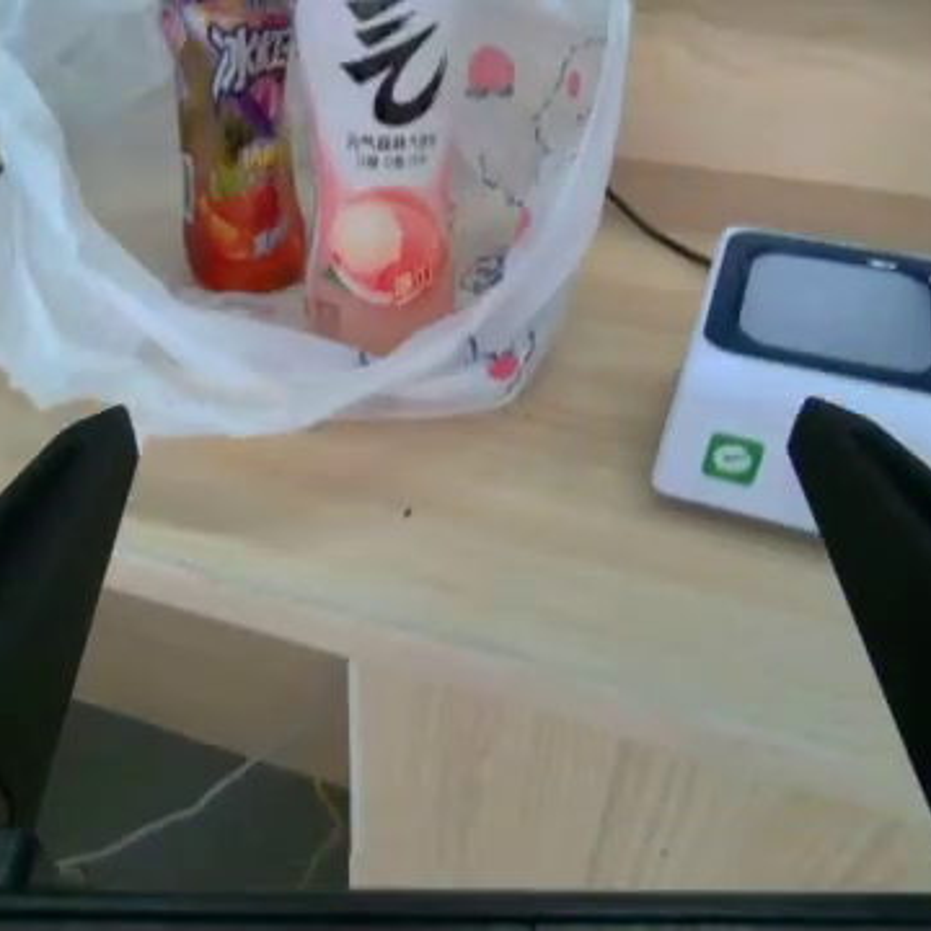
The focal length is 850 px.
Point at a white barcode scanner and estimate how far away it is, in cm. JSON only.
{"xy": [828, 376], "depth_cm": 28.4}
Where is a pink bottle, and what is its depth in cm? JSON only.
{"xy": [391, 182], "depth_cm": 32.9}
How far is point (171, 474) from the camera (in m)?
0.344
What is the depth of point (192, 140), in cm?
41.5
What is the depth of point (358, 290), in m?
0.361
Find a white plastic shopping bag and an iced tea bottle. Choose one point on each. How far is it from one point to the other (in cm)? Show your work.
White plastic shopping bag: at (102, 311), depth ≈ 32.8 cm
Iced tea bottle: at (231, 146), depth ≈ 41.0 cm
Gap across the image ≈ 10.1 cm
Depth gap = 41.0 − 32.8 = 8.2 cm
Total distance = √(gap across the image² + depth gap²) = √(10.1² + 8.2²) = 13.0 cm
